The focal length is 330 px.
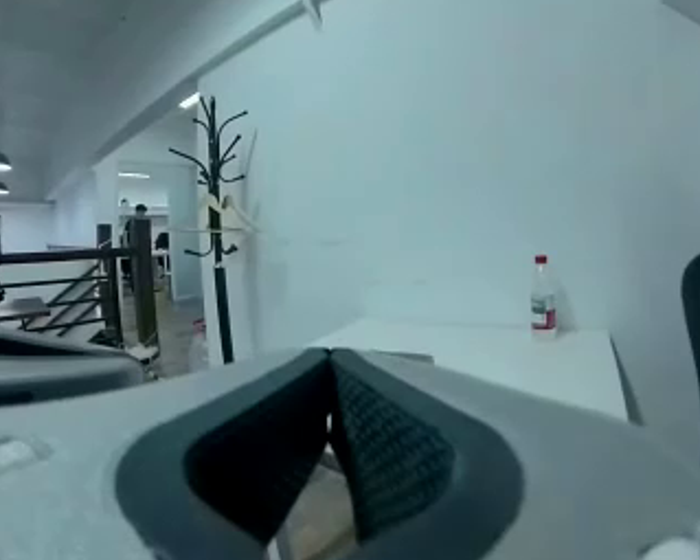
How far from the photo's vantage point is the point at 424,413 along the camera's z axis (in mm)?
85

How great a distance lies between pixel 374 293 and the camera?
129.5 centimetres

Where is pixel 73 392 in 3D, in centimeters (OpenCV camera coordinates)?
(-10.9, 5.3, 11.4)

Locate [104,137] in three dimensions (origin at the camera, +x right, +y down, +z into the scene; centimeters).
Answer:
(-289.5, -148.8, 303.8)

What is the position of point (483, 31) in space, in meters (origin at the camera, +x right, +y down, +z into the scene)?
(0.467, -0.783, 0.850)

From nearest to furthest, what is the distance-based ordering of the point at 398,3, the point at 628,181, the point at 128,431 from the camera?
the point at 128,431
the point at 628,181
the point at 398,3

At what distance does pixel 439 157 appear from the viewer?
1.042 meters

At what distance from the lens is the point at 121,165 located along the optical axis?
13.017 feet

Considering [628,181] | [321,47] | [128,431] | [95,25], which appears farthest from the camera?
[95,25]

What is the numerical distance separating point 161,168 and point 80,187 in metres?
1.961

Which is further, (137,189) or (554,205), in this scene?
(137,189)

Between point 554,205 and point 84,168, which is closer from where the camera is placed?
point 554,205

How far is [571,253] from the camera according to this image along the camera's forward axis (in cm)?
87.5

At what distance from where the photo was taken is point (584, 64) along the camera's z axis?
71.7cm

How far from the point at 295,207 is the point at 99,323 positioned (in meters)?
3.268

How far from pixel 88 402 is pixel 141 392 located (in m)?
0.014

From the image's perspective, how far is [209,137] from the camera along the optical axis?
4.566ft

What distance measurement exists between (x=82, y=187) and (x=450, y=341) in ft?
20.197

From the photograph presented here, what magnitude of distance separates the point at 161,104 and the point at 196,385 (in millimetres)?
2975

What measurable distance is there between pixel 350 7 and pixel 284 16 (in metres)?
0.415

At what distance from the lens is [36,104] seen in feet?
13.052

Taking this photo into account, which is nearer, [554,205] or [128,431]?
[128,431]

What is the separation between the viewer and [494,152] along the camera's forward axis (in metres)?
0.937
